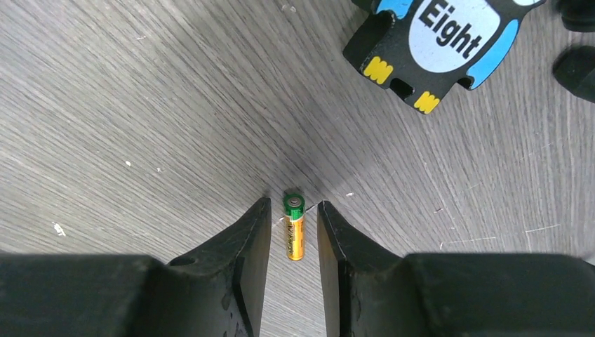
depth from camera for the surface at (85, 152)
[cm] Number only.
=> 11.6
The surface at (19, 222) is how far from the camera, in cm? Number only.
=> 13.0
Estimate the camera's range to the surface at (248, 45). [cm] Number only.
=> 10.3
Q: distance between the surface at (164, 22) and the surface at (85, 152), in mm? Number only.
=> 61
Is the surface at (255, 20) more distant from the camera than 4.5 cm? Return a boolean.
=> True
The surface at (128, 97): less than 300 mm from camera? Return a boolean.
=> True
